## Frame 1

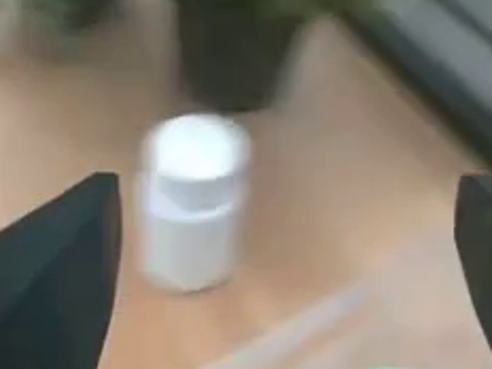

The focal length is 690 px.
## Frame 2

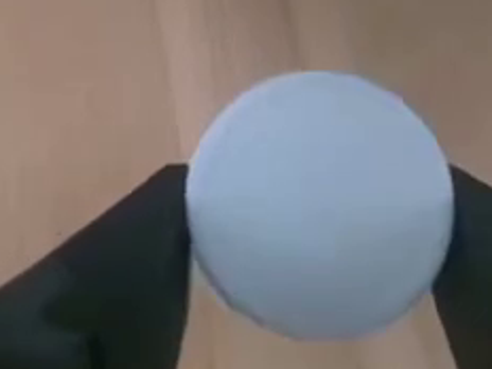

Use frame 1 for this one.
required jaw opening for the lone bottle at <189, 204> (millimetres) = 41
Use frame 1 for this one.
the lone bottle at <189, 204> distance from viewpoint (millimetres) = 265
